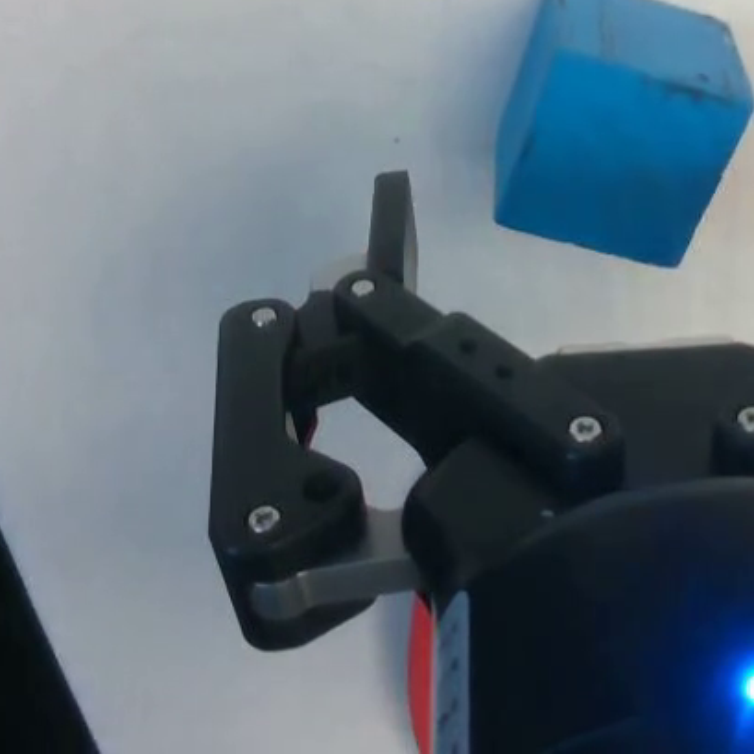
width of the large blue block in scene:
0.059 m
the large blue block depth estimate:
0.263 m
